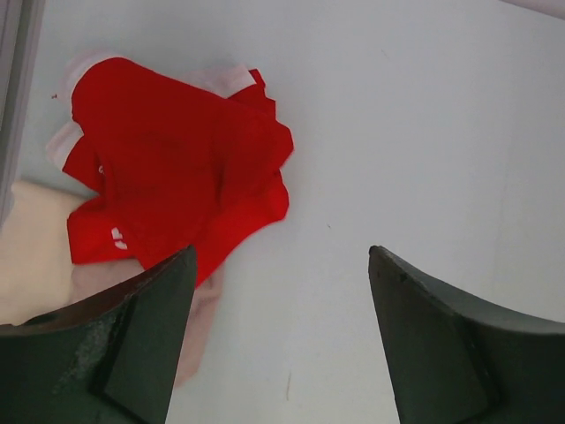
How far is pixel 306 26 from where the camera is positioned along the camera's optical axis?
29.3 centimetres

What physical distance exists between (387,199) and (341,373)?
0.16 m

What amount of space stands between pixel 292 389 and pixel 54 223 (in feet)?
0.78

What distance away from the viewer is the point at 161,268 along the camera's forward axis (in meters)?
0.12

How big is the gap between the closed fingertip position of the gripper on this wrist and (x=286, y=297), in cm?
15.8

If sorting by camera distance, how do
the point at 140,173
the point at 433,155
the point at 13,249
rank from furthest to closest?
the point at 433,155 > the point at 13,249 > the point at 140,173

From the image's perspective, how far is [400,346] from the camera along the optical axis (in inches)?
4.27

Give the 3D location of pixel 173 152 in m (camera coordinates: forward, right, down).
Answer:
(0.229, -0.075, -0.042)

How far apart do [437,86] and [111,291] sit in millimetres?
320

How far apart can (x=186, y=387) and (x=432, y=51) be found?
0.37 metres

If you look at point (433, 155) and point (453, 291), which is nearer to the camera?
point (453, 291)

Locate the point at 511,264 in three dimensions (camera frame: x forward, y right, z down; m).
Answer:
(0.334, 0.221, 0.049)

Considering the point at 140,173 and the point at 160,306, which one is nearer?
the point at 160,306

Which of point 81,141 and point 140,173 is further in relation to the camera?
point 81,141

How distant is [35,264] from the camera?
0.838 ft

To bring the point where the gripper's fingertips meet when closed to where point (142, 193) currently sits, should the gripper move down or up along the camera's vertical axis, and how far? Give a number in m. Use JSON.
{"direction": "up", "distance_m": 0.032}

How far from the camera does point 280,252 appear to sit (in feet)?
0.97

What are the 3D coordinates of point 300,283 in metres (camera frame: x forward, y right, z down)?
(0.299, 0.013, 0.059)

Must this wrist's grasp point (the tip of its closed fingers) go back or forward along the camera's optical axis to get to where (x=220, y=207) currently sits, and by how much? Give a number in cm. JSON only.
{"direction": "forward", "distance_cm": 11.0}

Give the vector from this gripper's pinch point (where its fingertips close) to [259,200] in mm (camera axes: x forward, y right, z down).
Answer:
(118, -19, -28)

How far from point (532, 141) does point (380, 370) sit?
0.27 meters

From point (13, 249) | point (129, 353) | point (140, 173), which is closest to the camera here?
point (129, 353)

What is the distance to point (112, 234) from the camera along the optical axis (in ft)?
0.80

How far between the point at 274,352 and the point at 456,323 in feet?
0.82

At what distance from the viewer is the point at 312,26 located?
0.29 metres

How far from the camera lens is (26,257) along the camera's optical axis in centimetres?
25.4

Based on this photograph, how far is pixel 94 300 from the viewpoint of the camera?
3.53 inches
